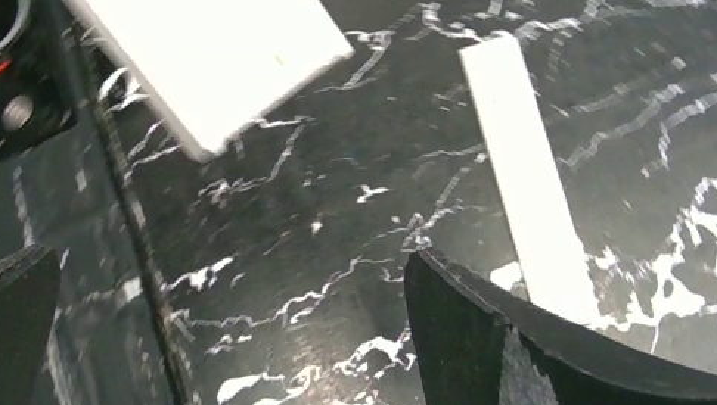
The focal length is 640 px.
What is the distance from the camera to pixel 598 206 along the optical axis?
1.097ft

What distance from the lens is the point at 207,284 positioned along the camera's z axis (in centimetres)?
35.7

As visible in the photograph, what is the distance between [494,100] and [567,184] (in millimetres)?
57

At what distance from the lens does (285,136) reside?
0.366m

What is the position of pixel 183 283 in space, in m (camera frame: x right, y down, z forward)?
(-0.101, 0.047, 0.358)

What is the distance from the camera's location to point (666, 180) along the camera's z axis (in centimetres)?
33.2

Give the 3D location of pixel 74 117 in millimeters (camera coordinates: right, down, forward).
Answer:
(-183, -55, 390)

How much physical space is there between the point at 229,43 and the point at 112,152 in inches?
12.48

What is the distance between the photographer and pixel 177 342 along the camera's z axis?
35.3 cm

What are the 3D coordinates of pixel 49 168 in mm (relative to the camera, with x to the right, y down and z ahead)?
(-199, -22, 389)

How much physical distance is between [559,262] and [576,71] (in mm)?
100

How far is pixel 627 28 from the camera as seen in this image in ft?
1.146

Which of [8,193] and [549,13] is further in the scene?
[8,193]

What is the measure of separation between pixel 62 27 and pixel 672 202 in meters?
0.373

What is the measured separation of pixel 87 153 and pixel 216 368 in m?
0.159

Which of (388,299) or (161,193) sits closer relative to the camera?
(388,299)

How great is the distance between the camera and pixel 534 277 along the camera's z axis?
332 millimetres

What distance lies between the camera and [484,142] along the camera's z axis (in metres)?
0.349

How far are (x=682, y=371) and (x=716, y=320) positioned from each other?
27.1cm

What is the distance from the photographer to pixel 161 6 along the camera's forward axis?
91 millimetres

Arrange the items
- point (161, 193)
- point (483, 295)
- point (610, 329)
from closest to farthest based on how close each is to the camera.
point (483, 295) < point (610, 329) < point (161, 193)

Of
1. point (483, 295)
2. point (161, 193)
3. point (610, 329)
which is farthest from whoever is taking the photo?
point (161, 193)
